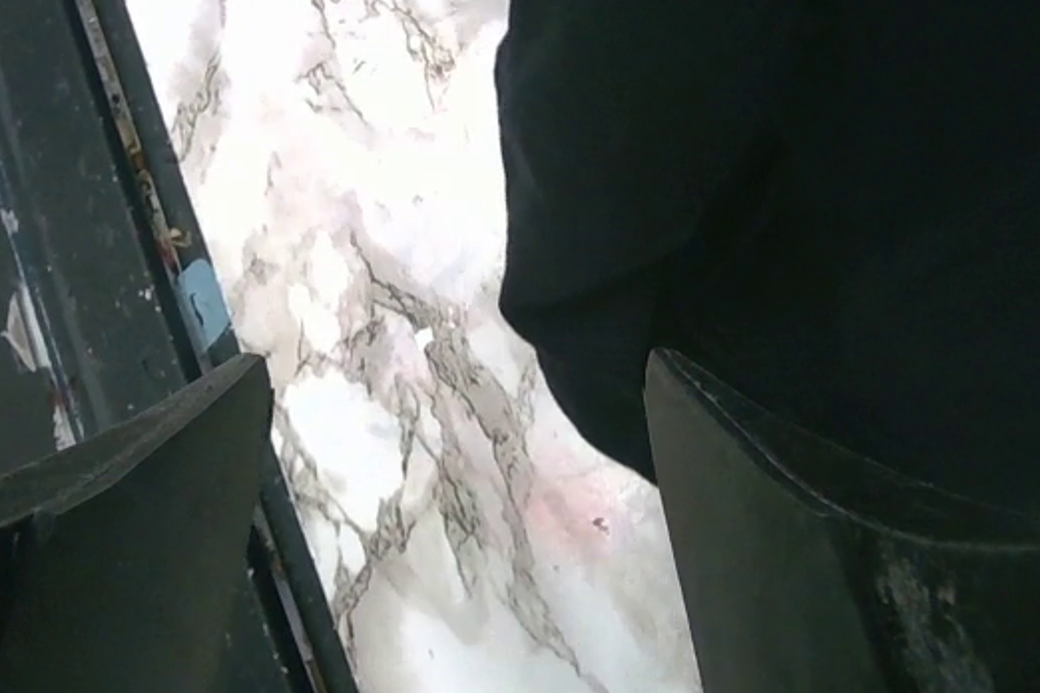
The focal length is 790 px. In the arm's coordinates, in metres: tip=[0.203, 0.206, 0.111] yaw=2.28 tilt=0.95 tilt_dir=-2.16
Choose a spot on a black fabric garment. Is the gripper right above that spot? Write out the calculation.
Black fabric garment: pixel (807, 64)
Spot straight below the gripper: (565, 342)
Gap right in the image ≈ 0.067 m
Gap up in the image ≈ 0.075 m
Image right, in the arm's axes = (cos(yaw), sin(yaw)) = (cos(2.28), sin(2.28)) = (-0.651, 0.759)
Image up, in the arm's axes = (-sin(yaw), cos(yaw)) = (-0.759, -0.651)
Move = gap right × image right + gap up × image up = 0.067 × (-0.651, 0.759) + 0.075 × (-0.759, -0.651) = (-0.101, 0.002) m
New position = tip + move = (0.203, 0.206) + (-0.101, 0.002) = (0.102, 0.208) m
Length of the move = √((-0.101)² + 0.002²) = 0.101 m
Lined up (within 0.02 m)? 0.101 ≥ 0.02, so no
